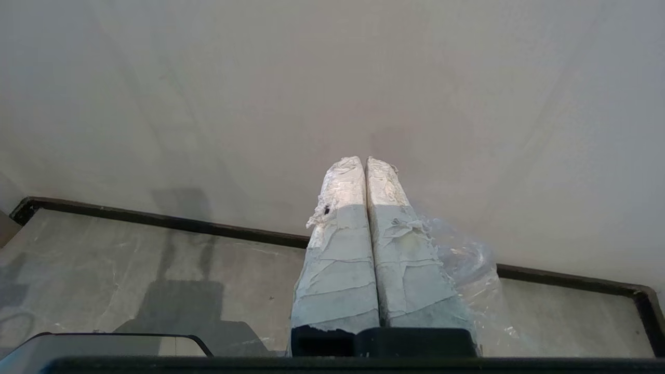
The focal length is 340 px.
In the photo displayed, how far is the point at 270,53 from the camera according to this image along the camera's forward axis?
0.48 metres

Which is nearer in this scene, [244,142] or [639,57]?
[639,57]

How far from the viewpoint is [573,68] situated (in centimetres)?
43.1

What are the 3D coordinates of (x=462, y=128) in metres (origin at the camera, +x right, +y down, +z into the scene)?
(0.205, -0.093, 0.529)

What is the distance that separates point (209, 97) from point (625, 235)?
2.750 ft

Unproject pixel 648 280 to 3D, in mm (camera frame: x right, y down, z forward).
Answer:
(736, 217, 770)

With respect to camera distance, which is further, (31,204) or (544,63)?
(31,204)

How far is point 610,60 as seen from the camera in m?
0.42

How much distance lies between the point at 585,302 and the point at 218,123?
36.61 inches

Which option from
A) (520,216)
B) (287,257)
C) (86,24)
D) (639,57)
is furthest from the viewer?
(287,257)

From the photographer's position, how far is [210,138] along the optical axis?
638 millimetres

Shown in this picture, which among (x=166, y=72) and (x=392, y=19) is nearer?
(x=392, y=19)

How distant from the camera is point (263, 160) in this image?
0.66m

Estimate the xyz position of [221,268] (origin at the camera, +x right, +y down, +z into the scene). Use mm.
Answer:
(-285, 207, 850)

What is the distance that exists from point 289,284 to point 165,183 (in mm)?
382

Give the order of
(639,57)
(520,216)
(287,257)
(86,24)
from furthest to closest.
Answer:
(287,257) → (520,216) → (86,24) → (639,57)

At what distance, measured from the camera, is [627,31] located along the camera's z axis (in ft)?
1.28

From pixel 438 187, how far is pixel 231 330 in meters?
0.55

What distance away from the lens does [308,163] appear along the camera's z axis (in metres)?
0.65

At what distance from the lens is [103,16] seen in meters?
0.48

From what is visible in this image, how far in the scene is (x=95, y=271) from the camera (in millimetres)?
847

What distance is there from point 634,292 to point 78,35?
1260 millimetres

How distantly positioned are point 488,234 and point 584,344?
0.33 meters
